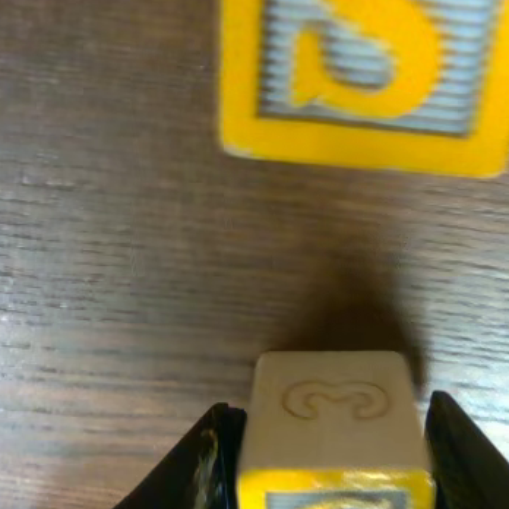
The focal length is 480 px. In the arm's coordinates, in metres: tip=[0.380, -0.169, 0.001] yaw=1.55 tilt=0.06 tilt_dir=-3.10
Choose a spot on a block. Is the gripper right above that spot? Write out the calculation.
Block: pixel (335, 462)
Going straight down, the gripper lands at: (314, 399)
Gap right in the picture ≈ 0.004 m
Gap up in the picture ≈ 0.013 m (as if seen from straight overhead; perspective puts the point's pixel below the landing spot)
Picture right, in the arm's axes = (cos(yaw), sin(yaw)) = (cos(1.55), sin(1.55)) = (0.021, 1.000)
Picture up, in the arm's axes = (-sin(yaw), cos(yaw)) = (-1.000, 0.021)
Move = gap right × picture right + gap up × picture up = 0.004 × (0.021, 1.000) + 0.013 × (-1.000, 0.021) = (-0.013, 0.004) m
Target = tip + move = (0.380, -0.169) + (-0.013, 0.004) = (0.367, -0.165) m
Length of the move = √((-0.013)² + 0.004²) = 0.014 m
Lined up (within 0.02 m)? 0.014 < 0.02, so yes
